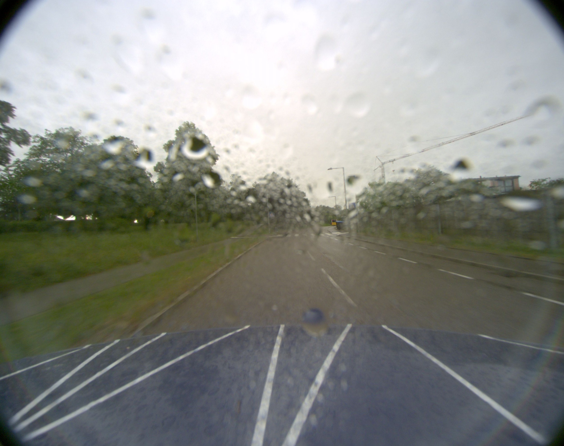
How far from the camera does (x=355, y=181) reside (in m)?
21.0

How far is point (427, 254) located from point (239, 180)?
61.0m

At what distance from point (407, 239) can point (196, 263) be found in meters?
13.5

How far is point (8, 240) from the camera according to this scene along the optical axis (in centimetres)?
1464

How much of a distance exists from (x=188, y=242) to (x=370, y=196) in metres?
23.5

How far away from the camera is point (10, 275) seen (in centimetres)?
517

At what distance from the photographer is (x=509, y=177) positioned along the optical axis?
3037 centimetres

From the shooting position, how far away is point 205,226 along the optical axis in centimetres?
3295

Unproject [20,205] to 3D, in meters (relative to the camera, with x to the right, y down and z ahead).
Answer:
(-43.12, -3.23, 32.56)

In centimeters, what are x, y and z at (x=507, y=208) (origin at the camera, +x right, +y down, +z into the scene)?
(961, -73, 847)

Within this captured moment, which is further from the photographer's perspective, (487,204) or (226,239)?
(226,239)

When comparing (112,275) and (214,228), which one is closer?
(112,275)

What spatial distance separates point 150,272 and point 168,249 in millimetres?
4966

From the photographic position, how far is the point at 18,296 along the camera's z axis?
4.91 meters

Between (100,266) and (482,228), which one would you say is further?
(482,228)

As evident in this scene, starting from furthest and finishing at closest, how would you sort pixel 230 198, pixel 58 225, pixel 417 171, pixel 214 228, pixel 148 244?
pixel 230 198 > pixel 214 228 > pixel 58 225 > pixel 417 171 > pixel 148 244

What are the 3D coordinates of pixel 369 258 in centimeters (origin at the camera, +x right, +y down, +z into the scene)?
(382, 146, 878)

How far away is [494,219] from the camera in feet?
29.6

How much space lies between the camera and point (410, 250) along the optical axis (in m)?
10.1

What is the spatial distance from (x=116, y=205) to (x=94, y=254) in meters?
13.2

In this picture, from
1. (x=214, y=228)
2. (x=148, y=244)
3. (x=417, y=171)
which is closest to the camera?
(x=148, y=244)

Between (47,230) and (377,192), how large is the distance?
38396mm

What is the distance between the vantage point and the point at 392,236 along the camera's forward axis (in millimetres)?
15655
